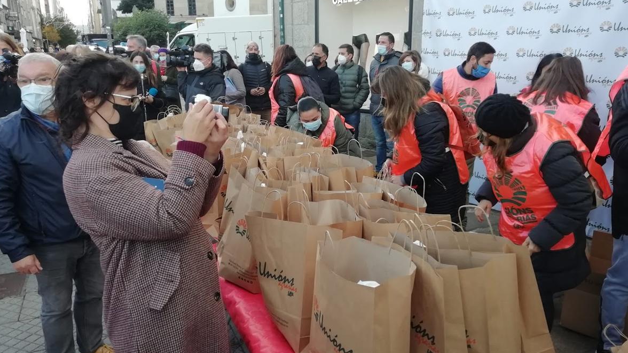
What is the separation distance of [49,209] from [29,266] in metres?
0.29

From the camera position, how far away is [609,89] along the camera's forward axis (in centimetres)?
380

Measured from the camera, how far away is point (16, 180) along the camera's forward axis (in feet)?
7.35

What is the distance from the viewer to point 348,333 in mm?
1299

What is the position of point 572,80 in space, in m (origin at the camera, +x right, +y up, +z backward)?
(1.92, 0.71, -3.34)

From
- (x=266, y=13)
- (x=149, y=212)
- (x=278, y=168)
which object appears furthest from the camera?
(x=266, y=13)

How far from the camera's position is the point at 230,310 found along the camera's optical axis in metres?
2.07

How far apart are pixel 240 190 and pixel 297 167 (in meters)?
0.43

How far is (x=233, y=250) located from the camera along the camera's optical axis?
2.11 meters

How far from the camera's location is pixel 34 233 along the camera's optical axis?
90.7 inches

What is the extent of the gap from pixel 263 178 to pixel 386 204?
74 cm

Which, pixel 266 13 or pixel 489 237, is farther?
pixel 266 13

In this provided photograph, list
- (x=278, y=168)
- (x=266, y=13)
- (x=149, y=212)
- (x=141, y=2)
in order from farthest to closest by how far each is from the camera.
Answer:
(x=141, y=2), (x=266, y=13), (x=278, y=168), (x=149, y=212)

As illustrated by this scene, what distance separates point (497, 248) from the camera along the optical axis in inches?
59.1

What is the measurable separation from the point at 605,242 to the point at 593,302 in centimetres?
42

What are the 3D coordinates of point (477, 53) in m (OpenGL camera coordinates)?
(1.59, 1.19, -4.37)

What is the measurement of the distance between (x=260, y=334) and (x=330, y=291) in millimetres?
607

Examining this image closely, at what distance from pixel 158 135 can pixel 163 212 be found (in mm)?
2749

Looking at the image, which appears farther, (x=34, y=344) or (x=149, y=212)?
(x=34, y=344)

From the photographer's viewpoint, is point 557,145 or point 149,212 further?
point 557,145

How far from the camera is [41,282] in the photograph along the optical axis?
7.74ft

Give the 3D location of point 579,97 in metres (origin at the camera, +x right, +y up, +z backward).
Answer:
(1.99, 0.59, -3.37)

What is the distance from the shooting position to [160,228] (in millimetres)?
1328
